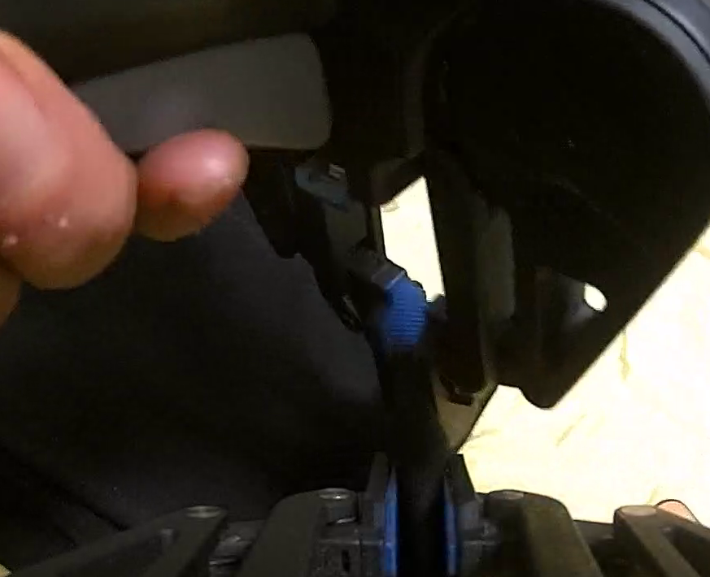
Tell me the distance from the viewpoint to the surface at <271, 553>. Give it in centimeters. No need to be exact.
8 centimeters
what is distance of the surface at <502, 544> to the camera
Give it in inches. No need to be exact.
4 inches
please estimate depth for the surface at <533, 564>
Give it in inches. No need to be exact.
3 inches
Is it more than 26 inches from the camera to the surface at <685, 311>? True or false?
false
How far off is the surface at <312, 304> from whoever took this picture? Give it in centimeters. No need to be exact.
24 centimeters
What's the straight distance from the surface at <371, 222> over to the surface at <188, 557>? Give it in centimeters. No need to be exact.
11 centimeters
